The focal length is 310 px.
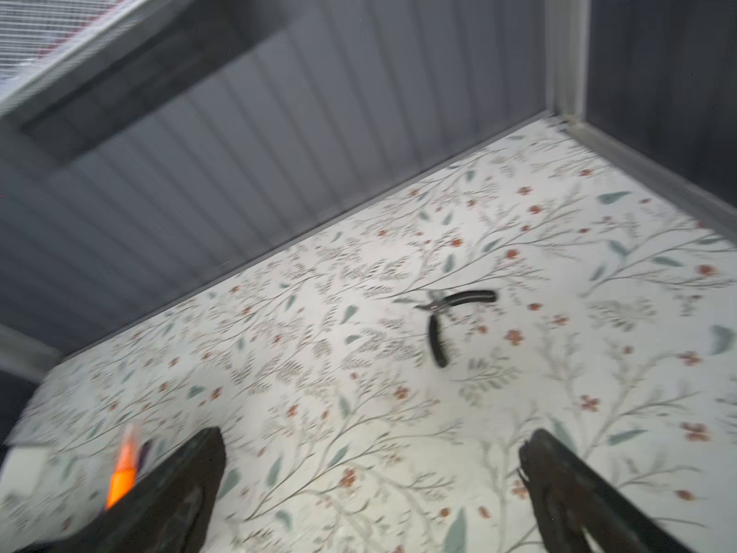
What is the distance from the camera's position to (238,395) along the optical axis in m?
0.43

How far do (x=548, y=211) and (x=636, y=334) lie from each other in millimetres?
172

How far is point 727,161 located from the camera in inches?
12.56

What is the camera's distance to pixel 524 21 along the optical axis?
0.45m

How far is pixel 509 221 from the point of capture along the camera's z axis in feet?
1.32

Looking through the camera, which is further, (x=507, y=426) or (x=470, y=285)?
(x=470, y=285)

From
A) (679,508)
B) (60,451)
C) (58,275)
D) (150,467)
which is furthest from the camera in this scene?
(58,275)

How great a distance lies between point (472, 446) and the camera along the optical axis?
27.4 cm

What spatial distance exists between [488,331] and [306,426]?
0.735ft

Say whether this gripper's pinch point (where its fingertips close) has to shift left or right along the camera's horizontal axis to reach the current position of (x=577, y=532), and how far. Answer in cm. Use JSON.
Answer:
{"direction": "right", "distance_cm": 5.3}

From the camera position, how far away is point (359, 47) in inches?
17.29

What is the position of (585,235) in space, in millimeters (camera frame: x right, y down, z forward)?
(246, -44, 344)

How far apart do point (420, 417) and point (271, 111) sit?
45.5cm

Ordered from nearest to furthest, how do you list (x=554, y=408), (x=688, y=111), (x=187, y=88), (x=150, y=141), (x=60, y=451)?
(x=554, y=408)
(x=688, y=111)
(x=187, y=88)
(x=150, y=141)
(x=60, y=451)

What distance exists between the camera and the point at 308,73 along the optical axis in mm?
452

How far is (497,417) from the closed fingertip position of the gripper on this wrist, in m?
0.23

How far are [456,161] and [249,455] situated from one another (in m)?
0.51

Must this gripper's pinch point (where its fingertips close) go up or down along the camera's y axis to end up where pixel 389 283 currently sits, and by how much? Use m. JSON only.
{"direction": "up", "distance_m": 0.040}

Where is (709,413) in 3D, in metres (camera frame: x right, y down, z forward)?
(0.247, 0.093, 0.221)

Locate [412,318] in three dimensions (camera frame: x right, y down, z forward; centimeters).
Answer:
(5.4, 4.7, 37.8)

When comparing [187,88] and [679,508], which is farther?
[187,88]

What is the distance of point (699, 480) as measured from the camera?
0.20 m

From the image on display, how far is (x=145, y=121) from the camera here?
46.4cm

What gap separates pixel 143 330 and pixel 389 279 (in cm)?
53.1

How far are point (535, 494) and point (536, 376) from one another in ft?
0.73

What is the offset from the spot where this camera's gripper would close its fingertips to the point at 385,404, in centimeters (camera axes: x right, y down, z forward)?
(1.7, 7.8, 23.5)

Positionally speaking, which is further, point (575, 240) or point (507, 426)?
point (575, 240)
